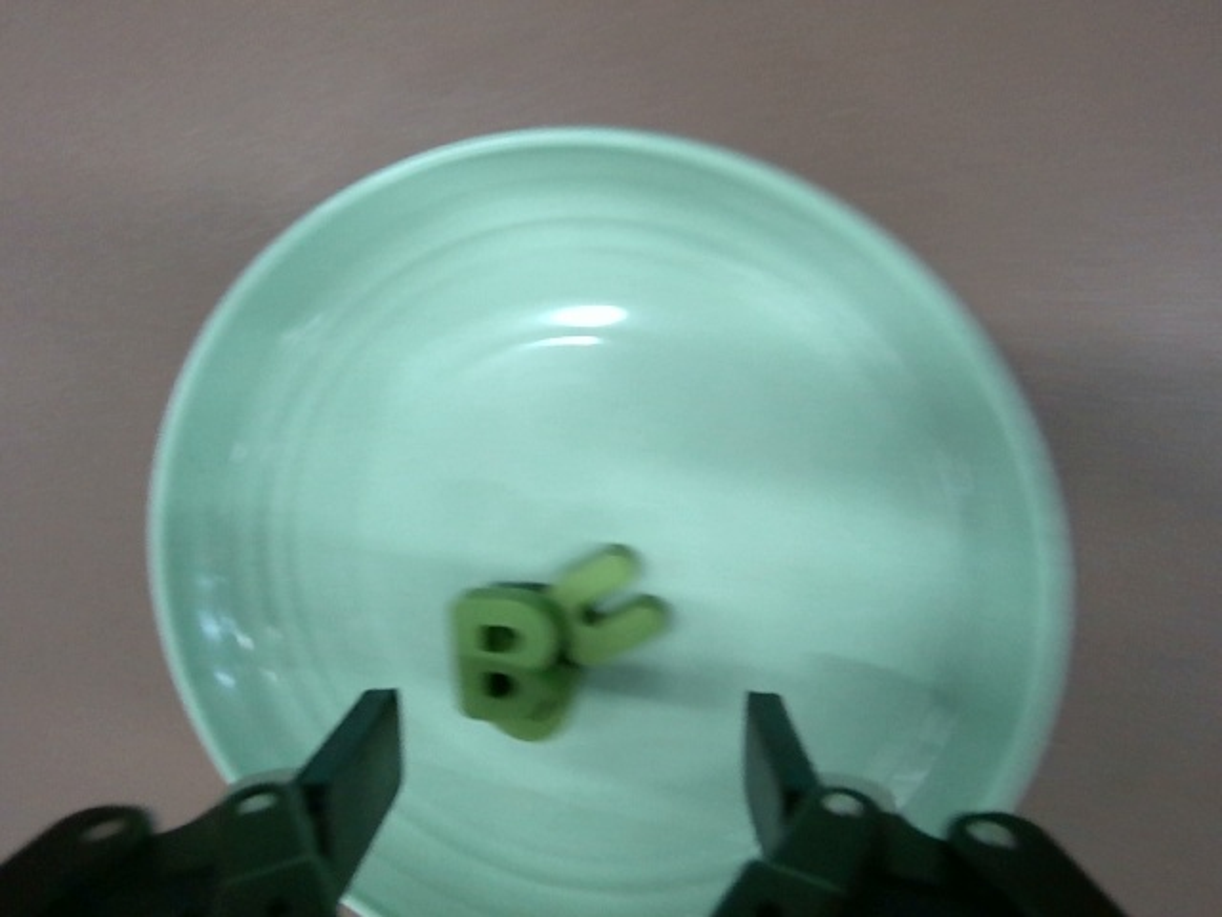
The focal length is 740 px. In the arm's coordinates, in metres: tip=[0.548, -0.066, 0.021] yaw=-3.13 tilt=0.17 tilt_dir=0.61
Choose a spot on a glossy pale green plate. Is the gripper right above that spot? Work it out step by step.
Glossy pale green plate: at (541, 344)
Where the gripper would land: (590, 693)
Gap right in the picture ≈ -0.008 m
Gap up in the picture ≈ 0.087 m
Picture right, in the arm's axes = (cos(yaw), sin(yaw)) = (cos(-3.13), sin(-3.13)) = (-1.000, -0.012)
Picture up, in the arm's axes = (-sin(yaw), cos(yaw)) = (0.012, -1.000)
Move = gap right * picture right + gap up * picture up = -0.008 * (-1.000, -0.012) + 0.087 * (0.012, -1.000) = (0.009, -0.087) m
Target = tip + move = (0.548, -0.066) + (0.009, -0.087) = (0.557, -0.153) m
Length of the move = sqrt(0.009^2 + (-0.087)^2) = 0.087 m
Lined up (within 0.02 m)? 0.087 >= 0.02, so no
